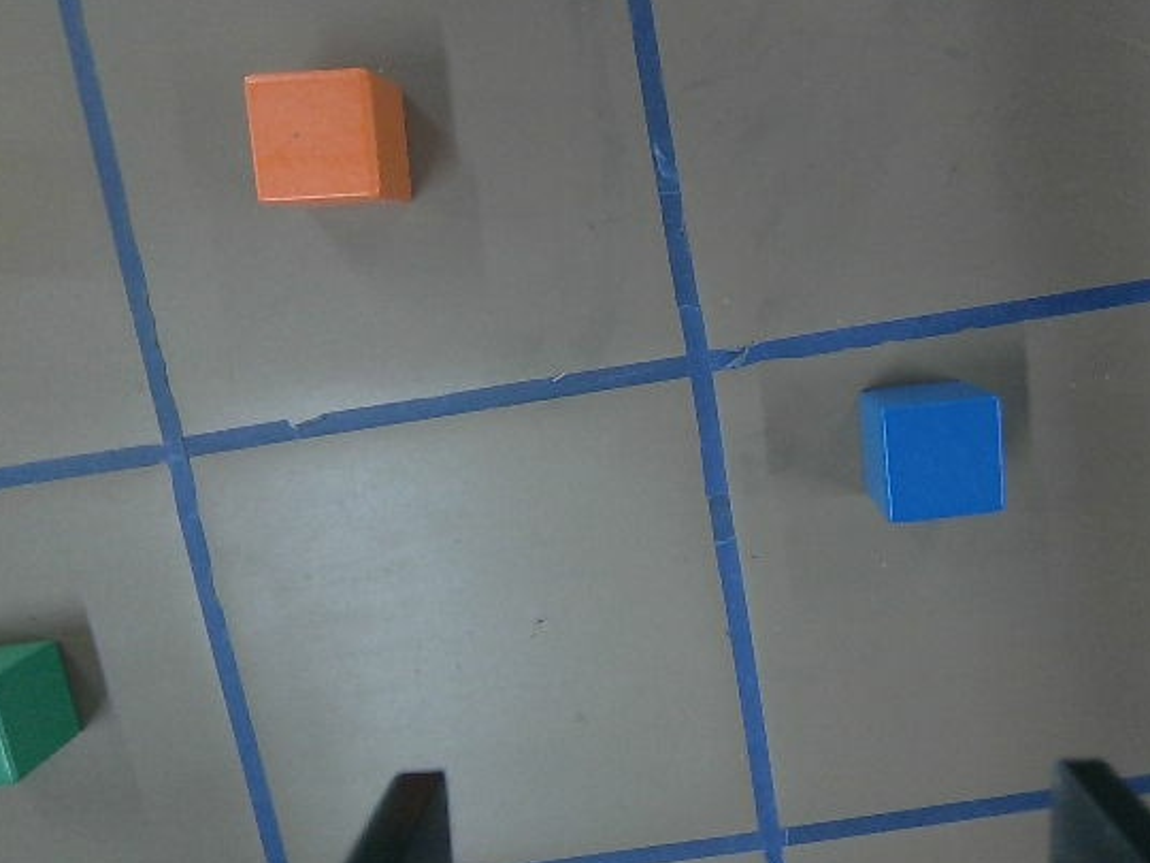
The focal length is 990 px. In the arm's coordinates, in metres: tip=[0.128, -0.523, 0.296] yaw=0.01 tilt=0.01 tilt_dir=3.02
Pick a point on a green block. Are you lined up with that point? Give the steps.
Green block: at (30, 708)
Going straight down, the gripper lands at: (706, 484)
Error right in the picture ≈ -0.312 m
Error up in the picture ≈ -0.095 m
Picture right, in the arm's axes = (cos(yaw), sin(yaw)) = (cos(0.01), sin(0.01)) = (1.000, 0.010)
Picture up, in the arm's axes = (-sin(yaw), cos(yaw)) = (-0.010, 1.000)
Move = error right × picture right + error up × picture up = -0.312 × (1.000, 0.010) + (-0.095) × (-0.010, 1.000) = (-0.311, -0.098) m
Goal = tip + move = (0.128, -0.523) + (-0.311, -0.098) = (-0.183, -0.621) m
Length of the move = √((-0.311)² + (-0.098)²) = 0.326 m
Lined up (within 0.02 m)? 0.326 ≥ 0.02, so no
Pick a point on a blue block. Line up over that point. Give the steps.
Blue block: at (933, 435)
Going straight down, the gripper lands at: (706, 484)
Error right in the picture ≈ 0.092 m
Error up in the picture ≈ 0.026 m
Picture right, in the arm's axes = (cos(yaw), sin(yaw)) = (cos(0.01), sin(0.01)) = (1.000, 0.010)
Picture up, in the arm's axes = (-sin(yaw), cos(yaw)) = (-0.010, 1.000)
Move = error right × picture right + error up × picture up = 0.092 × (1.000, 0.010) + 0.026 × (-0.010, 1.000) = (0.092, 0.027) m
Goal = tip + move = (0.128, -0.523) + (0.092, 0.027) = (0.220, -0.496) m
Length of the move = √(0.092² + 0.027²) = 0.096 m
Already lined up (within 0.02 m)? 0.096 ≥ 0.02, so no
